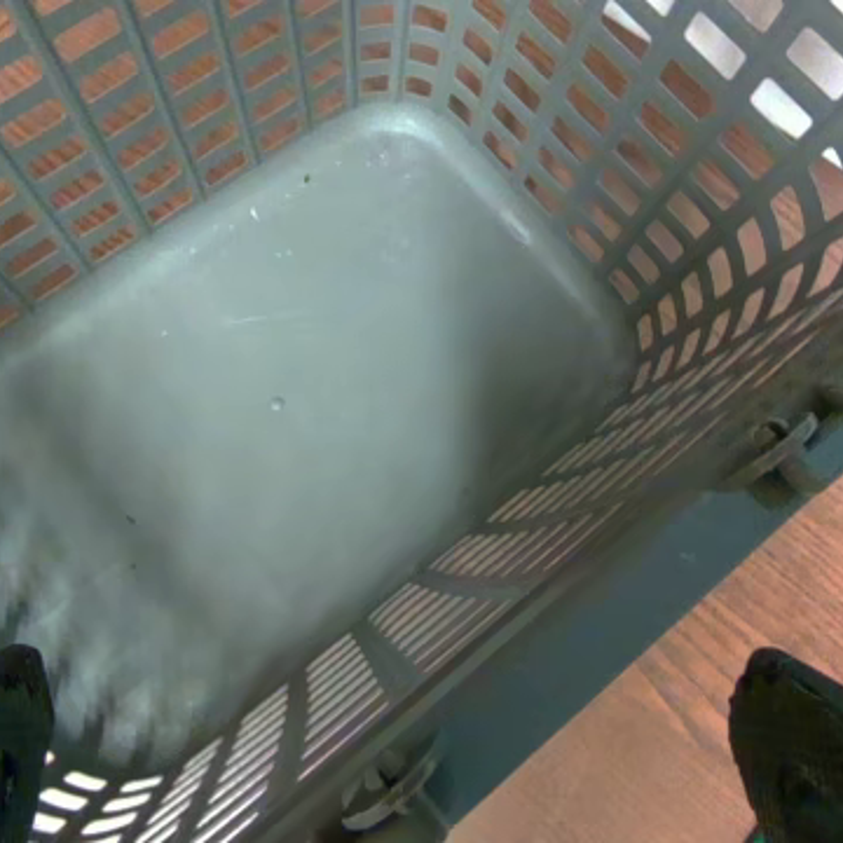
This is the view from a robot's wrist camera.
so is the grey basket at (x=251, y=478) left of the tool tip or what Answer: Yep.
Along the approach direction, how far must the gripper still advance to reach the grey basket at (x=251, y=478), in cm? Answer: About 26.4 centimeters.
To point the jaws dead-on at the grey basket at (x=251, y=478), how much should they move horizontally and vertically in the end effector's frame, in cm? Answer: 6.7 centimeters left, then 12.3 centimeters down.
